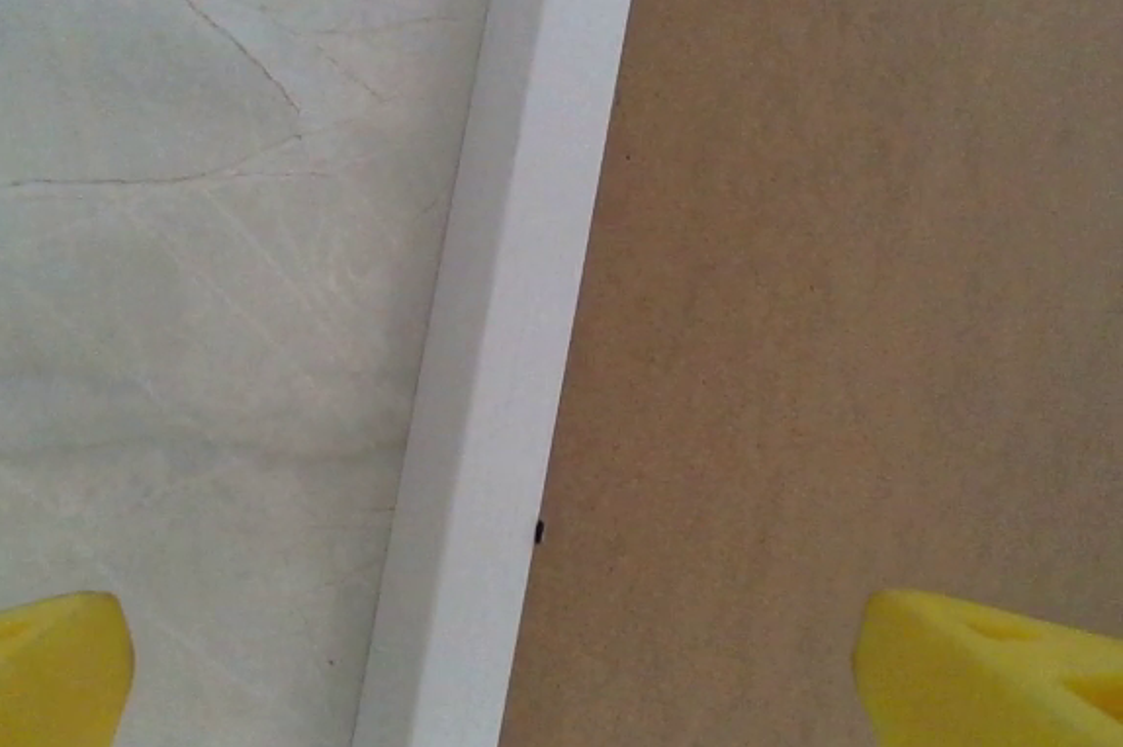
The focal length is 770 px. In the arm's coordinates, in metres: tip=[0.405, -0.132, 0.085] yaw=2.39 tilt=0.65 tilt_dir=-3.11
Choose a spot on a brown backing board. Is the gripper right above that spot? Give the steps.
Brown backing board: pixel (846, 370)
Spot straight below the gripper: (333, 522)
Error right in the picture ~ 0.127 m
Error up in the picture ~ 0.027 m
Picture right, in the arm's axes = (cos(yaw), sin(yaw)) = (cos(2.39), sin(2.39)) = (-0.731, 0.683)
Picture up, in the arm's axes = (-sin(yaw), cos(yaw)) = (-0.683, -0.731)
Move = error right * picture right + error up * picture up = 0.127 * (-0.731, 0.683) + 0.027 * (-0.683, -0.731) = (-0.111, 0.067) m
New position = tip + move = (0.405, -0.132) + (-0.111, 0.067) = (0.294, -0.065) m
Length of the move = sqrt((-0.111)**2 + 0.067**2) = 0.130 m
Lined up (within 0.02 m)? 0.130 >= 0.02, so no
